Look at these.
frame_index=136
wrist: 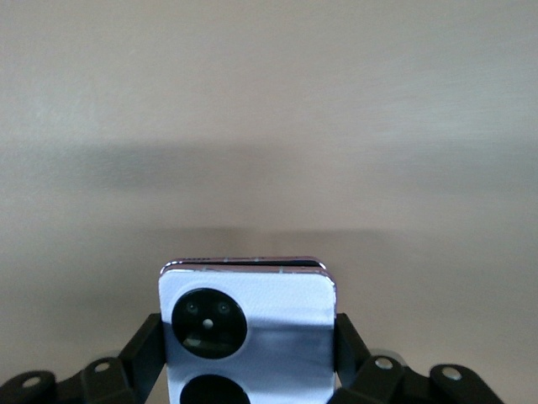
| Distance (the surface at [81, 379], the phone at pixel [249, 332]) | 2.3 in |
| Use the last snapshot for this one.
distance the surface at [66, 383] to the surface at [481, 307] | 9.1 in |
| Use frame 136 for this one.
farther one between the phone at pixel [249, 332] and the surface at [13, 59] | the surface at [13, 59] |
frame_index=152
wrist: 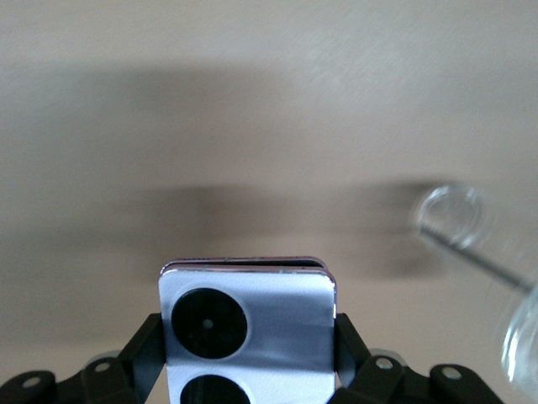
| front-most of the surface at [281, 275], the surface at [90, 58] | the surface at [281, 275] |
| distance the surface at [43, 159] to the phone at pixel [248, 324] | 8.9 in |
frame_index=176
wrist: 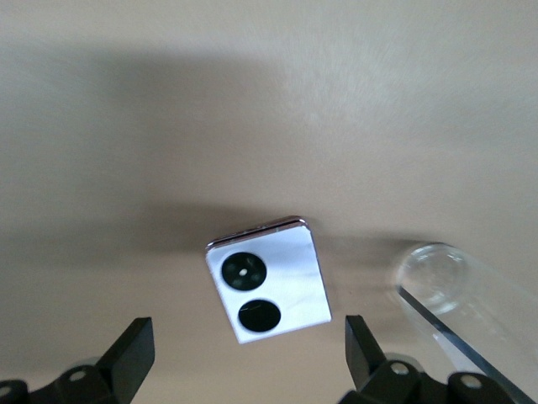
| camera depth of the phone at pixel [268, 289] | 9.2 in |
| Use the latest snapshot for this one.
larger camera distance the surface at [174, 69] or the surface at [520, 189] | the surface at [520, 189] |
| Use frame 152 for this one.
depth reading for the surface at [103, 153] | 10.0 in |
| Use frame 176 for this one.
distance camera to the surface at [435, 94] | 8.1 in |
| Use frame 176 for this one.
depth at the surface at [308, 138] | 8.3 in |
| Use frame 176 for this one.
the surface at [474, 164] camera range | 8.8 in |
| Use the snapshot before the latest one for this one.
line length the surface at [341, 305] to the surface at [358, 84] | 7.9 in |
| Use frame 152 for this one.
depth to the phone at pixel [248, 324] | 5.0 in |
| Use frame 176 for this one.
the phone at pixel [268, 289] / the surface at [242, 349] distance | 2.9 in |
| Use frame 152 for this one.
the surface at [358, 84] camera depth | 9.5 in |
